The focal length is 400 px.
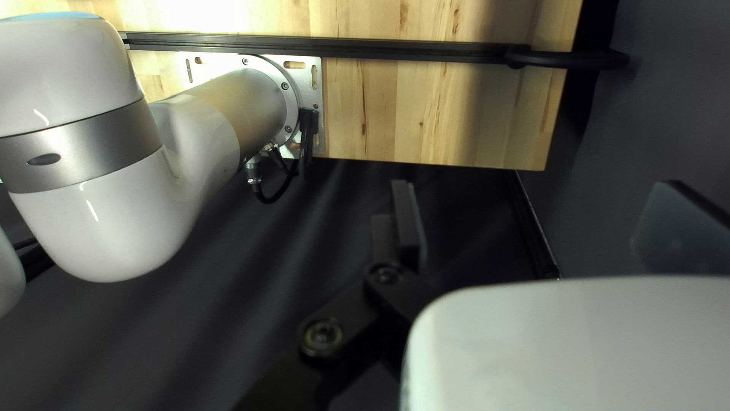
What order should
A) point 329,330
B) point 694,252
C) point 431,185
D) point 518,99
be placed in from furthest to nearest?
point 431,185 > point 518,99 > point 694,252 > point 329,330

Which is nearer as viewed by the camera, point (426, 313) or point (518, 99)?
point (426, 313)

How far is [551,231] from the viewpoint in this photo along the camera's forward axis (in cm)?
69.5

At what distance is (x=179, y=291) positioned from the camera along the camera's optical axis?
621mm

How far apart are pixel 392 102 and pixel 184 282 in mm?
429

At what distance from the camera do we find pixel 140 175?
0.270 meters

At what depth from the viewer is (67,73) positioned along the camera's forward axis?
232 mm

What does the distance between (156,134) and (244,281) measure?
41.0 cm

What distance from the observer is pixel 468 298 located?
0.251 ft

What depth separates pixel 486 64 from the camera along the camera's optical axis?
46.4cm

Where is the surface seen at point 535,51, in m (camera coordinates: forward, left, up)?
(0.421, -0.181, 0.158)

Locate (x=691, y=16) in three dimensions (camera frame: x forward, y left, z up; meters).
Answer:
(0.384, -0.314, 0.177)

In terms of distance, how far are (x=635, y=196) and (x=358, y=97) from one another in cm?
34.6

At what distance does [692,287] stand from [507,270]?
0.634 metres

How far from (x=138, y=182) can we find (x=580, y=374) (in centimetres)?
27.9

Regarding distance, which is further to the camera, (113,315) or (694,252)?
(113,315)

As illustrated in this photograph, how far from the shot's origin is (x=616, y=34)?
50.7 centimetres

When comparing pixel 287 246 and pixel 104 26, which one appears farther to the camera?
pixel 287 246

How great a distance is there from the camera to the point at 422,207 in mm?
838

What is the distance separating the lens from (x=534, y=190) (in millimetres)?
768

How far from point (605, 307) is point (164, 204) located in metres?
0.283

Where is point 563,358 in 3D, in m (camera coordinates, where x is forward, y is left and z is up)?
(0.065, -0.032, -0.025)

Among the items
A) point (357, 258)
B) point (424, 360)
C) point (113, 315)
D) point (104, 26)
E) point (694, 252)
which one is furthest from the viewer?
point (357, 258)
